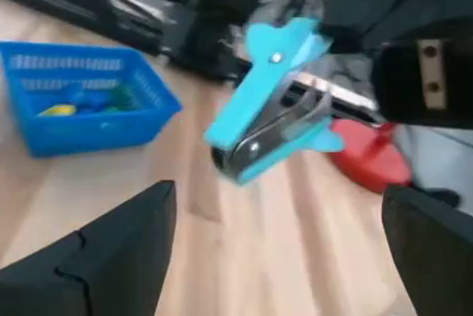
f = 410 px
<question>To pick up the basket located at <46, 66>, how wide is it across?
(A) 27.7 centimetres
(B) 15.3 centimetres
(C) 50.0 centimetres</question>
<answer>(B)</answer>
